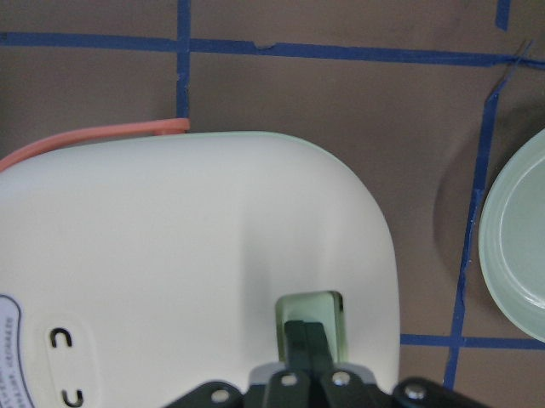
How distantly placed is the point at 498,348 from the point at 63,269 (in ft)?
1.11

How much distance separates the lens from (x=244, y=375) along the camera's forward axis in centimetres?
14.4

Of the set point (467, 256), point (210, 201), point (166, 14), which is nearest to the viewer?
point (210, 201)

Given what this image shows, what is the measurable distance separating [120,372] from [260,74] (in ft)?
0.72

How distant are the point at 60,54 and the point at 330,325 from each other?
275 millimetres

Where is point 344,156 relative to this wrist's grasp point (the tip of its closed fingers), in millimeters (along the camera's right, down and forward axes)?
(42, -94, 141)

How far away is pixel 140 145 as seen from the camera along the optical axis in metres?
0.14

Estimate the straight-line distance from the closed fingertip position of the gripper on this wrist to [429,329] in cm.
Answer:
20.9

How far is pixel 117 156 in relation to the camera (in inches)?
5.54

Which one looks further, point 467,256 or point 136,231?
point 467,256

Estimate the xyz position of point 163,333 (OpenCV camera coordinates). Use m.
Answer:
(-0.039, 0.046, 0.141)

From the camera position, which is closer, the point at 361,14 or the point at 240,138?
the point at 240,138

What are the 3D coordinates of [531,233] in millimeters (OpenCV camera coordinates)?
(199, 23, 304)

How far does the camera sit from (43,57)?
0.29m

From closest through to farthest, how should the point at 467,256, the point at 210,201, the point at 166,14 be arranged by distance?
the point at 210,201, the point at 166,14, the point at 467,256

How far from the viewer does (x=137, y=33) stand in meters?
0.28

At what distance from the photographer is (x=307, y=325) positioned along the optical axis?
5.98 inches

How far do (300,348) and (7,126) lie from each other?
0.29 metres

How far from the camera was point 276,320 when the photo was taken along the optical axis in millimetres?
142

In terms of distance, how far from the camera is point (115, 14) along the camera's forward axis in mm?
283

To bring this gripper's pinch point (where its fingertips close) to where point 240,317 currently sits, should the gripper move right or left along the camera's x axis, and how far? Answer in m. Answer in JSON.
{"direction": "left", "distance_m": 0.024}

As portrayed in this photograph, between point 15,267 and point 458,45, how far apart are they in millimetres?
302

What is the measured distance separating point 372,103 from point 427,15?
7.1 cm

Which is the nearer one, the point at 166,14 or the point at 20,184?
the point at 20,184

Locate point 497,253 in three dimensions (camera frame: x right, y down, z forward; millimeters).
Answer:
(172, 38, 304)

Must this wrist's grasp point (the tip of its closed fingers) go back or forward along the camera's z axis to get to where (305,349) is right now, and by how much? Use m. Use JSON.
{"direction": "back", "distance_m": 0.025}

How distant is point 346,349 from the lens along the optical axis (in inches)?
5.67
